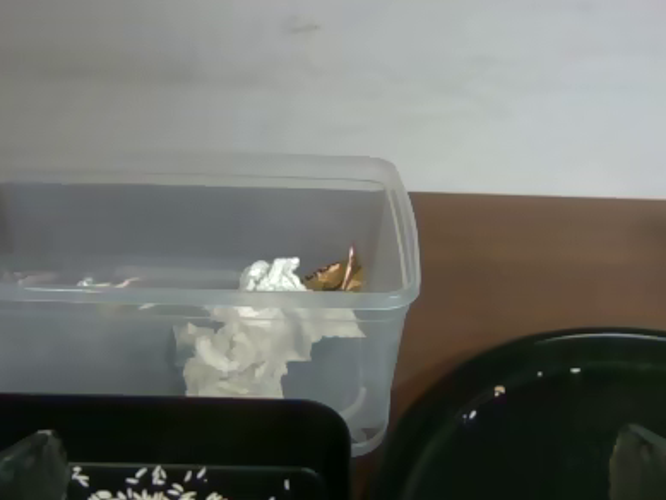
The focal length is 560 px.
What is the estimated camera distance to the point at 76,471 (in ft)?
0.932

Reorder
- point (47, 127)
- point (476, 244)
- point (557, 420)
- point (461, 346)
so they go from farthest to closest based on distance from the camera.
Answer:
point (47, 127)
point (476, 244)
point (461, 346)
point (557, 420)

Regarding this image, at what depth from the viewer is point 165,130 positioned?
59.2 cm

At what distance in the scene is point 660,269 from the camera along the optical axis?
19.30 inches

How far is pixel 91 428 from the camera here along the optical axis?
0.921 ft

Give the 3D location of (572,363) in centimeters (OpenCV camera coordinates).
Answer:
(15.8, 7.5, 36.0)

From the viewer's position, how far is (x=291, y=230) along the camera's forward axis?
17.26 inches

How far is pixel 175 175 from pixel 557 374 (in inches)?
12.08

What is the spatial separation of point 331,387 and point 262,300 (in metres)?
0.070

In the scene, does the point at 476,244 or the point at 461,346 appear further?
the point at 476,244

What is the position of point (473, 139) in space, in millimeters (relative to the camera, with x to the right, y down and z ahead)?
(150, -118, 594)

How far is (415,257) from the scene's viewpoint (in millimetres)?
282

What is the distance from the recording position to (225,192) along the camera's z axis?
42.4 centimetres

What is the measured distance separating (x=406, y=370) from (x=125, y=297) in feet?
0.627

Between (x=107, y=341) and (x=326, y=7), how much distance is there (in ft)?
1.298

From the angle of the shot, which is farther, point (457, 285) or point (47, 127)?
point (47, 127)

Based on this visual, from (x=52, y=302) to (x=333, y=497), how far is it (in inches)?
6.39

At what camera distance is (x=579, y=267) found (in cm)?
48.7

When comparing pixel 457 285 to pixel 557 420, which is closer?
pixel 557 420

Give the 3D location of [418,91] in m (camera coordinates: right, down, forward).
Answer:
(0.088, -0.162, 0.571)

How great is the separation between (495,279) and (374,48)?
25.8cm

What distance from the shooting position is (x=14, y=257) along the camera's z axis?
0.446 m

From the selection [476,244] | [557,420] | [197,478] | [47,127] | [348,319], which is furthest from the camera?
[47,127]
